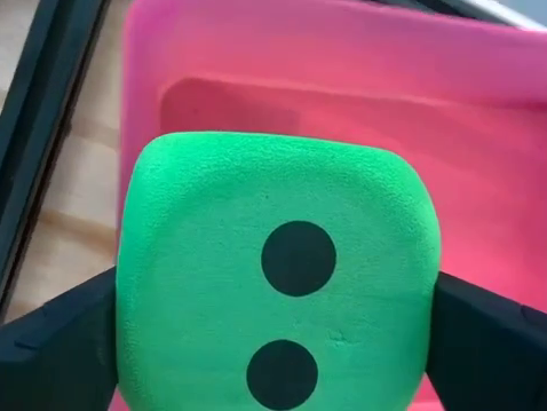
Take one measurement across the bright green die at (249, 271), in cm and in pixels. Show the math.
Actual size ≈ 7.3 cm
Edges: (118, 271), (437, 271)
Apparent size = 437 - 118 = 319 px
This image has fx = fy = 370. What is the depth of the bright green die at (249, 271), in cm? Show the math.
Distance from the camera = focal length · actual size / apparent size = 370 · 7.3 / 319 = 8.5 cm
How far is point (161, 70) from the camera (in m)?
0.167
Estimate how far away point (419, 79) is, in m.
0.184
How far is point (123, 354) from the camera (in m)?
0.083
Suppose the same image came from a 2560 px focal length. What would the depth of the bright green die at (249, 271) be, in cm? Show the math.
Distance from the camera = focal length · actual size / apparent size = 2560 · 7.3 / 319 = 58.6 cm
